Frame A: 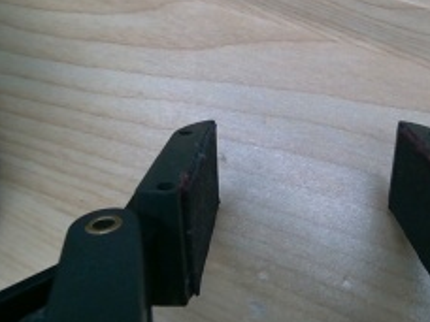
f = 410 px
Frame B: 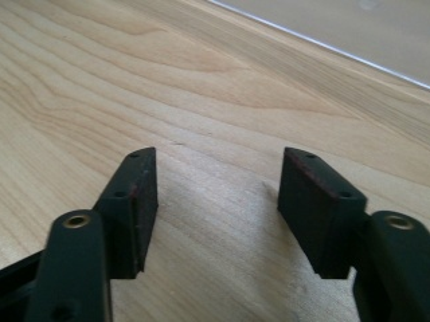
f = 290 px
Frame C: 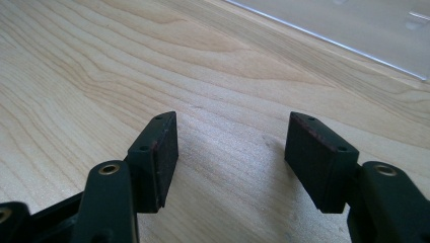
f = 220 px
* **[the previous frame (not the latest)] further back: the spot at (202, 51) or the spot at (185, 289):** the spot at (202, 51)
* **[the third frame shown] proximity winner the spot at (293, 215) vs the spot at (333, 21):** the spot at (293, 215)
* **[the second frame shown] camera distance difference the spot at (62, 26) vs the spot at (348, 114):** 28 mm
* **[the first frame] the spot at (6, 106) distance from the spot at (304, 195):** 105 mm
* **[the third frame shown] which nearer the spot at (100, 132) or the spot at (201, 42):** the spot at (100, 132)
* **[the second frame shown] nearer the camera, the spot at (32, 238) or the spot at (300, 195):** the spot at (300, 195)
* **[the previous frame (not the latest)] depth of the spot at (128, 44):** 163 mm
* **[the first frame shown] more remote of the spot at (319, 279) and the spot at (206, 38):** the spot at (206, 38)
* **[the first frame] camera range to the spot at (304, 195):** 118 mm
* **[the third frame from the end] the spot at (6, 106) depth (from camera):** 150 mm
